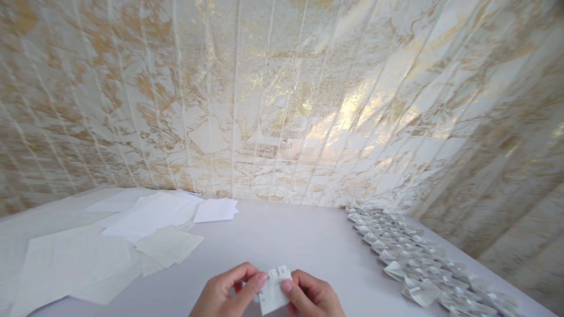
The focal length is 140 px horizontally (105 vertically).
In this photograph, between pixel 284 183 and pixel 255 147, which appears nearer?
pixel 255 147

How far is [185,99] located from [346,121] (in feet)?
1.376

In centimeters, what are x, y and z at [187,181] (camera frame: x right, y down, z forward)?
(-32.7, 9.7, 48.0)

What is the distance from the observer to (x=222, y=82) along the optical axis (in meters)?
0.327

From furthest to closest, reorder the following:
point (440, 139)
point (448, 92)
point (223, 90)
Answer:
point (440, 139) > point (448, 92) > point (223, 90)

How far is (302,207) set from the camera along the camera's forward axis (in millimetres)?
548

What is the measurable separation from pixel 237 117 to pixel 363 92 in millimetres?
323

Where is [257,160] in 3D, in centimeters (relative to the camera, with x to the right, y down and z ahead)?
(-7.5, 0.0, 42.5)

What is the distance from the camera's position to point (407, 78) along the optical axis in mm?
327

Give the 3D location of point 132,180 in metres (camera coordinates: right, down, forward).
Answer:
(-0.522, 0.091, 0.484)

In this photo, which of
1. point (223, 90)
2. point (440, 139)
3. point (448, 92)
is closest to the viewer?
point (223, 90)

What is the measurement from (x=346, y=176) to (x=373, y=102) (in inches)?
11.87

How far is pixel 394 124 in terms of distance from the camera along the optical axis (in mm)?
401

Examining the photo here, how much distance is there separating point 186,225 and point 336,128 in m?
0.535

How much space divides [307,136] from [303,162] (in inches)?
4.28

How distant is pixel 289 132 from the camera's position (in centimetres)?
38.0

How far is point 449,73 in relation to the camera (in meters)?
0.343

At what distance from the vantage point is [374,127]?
1.296 ft

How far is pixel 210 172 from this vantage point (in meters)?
0.452

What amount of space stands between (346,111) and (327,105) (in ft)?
0.189

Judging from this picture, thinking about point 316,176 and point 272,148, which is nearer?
point 272,148

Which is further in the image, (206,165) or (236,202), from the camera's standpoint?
(236,202)

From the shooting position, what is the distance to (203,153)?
1.364ft
